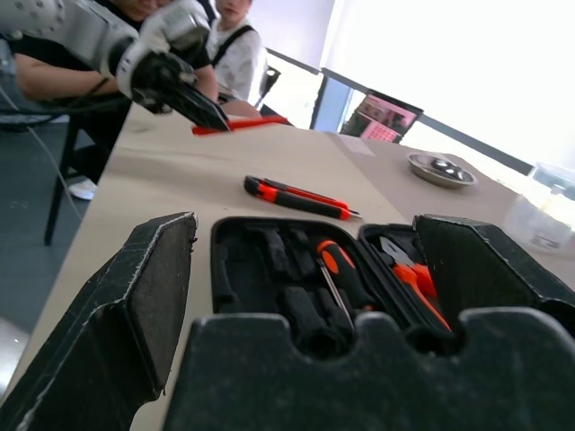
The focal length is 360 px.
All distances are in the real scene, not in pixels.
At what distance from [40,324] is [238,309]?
4.92 inches

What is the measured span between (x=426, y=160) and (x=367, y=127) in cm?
49.1

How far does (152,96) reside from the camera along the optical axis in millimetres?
367

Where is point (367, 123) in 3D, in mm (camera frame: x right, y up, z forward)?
(285, 304, 1207)

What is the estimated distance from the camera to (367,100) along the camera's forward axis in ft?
4.025

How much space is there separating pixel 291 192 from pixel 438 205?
27.5 centimetres

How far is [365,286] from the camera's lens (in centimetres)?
30.0

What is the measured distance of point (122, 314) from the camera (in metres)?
0.057

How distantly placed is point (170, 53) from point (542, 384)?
38.7 centimetres

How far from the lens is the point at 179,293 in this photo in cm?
8.5

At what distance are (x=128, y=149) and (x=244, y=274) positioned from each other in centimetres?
28.3

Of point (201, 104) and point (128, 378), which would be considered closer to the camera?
point (128, 378)

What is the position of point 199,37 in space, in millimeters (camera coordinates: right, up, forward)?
(-83, 173, 347)

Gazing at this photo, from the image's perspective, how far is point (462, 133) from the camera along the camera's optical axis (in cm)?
103.2

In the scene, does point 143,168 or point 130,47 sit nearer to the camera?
point 130,47

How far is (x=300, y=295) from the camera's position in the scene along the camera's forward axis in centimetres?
26.8

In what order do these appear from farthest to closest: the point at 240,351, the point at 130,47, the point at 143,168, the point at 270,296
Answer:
the point at 143,168
the point at 130,47
the point at 270,296
the point at 240,351

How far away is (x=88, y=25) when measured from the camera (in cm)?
35.5

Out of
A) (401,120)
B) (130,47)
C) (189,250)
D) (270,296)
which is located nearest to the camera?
(189,250)

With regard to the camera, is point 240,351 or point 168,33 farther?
point 168,33

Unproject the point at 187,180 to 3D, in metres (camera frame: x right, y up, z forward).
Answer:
(-0.119, 0.040, 0.435)

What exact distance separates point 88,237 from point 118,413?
0.920ft

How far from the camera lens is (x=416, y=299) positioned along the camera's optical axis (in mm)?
285
